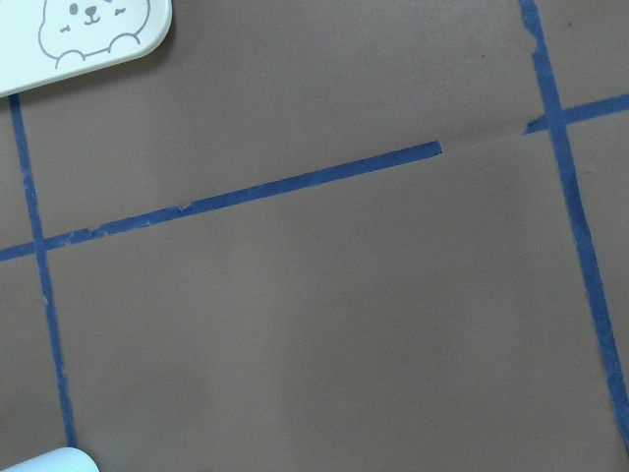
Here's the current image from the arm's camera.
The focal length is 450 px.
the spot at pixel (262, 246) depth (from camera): 13.0 inches
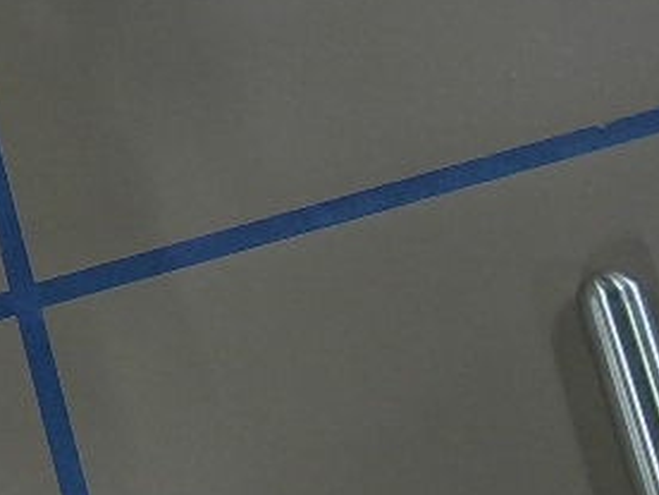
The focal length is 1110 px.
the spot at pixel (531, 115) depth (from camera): 17.5 inches
